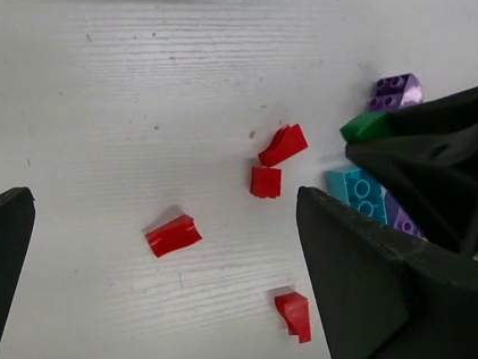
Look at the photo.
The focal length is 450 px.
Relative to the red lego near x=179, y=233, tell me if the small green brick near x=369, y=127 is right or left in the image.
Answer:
Right
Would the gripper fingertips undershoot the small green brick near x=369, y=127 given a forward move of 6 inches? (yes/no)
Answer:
No
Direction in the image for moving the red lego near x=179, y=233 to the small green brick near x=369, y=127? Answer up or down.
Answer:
Up
